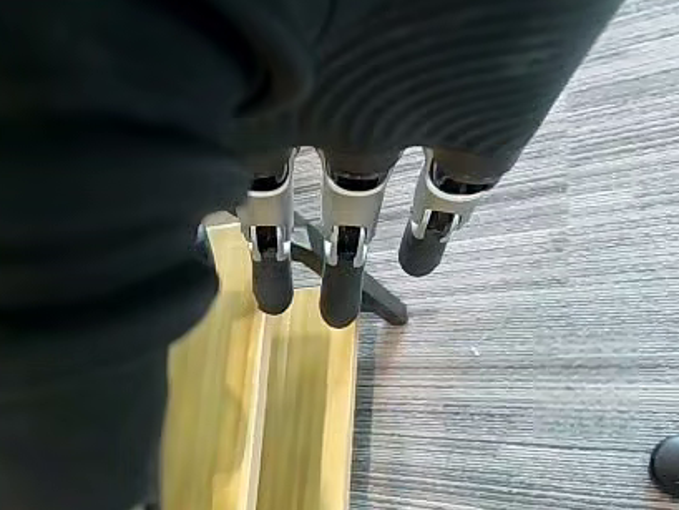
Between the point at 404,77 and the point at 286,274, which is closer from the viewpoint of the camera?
the point at 404,77

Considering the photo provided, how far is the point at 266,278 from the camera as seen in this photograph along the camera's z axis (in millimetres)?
157

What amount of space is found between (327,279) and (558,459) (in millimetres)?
465

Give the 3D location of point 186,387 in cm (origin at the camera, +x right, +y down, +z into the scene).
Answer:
(-12.1, 10.4, 37.8)

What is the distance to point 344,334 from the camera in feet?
1.836

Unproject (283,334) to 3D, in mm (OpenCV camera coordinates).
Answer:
(-67, 92, 571)

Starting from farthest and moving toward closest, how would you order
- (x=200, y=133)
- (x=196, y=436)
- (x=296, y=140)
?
1. (x=196, y=436)
2. (x=296, y=140)
3. (x=200, y=133)

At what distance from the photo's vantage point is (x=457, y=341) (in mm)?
598

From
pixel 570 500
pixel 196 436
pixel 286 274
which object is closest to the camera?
pixel 286 274

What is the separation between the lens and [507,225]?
619 mm

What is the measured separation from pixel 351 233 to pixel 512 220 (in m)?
0.515

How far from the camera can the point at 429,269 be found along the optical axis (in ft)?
0.541

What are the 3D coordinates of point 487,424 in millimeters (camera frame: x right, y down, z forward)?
(163, 188, 552)

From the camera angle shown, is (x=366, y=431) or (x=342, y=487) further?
(x=366, y=431)

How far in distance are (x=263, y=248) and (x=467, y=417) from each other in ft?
1.597

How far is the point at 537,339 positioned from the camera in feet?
1.839

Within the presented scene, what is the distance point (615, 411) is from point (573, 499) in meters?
0.097

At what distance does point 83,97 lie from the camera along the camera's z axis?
4.2cm

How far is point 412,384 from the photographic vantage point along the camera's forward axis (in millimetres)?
603

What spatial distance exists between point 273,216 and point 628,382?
1.655 ft

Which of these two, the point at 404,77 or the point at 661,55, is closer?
the point at 404,77

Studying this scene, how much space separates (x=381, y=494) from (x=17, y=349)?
60.3cm

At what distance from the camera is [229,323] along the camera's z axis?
0.398 meters
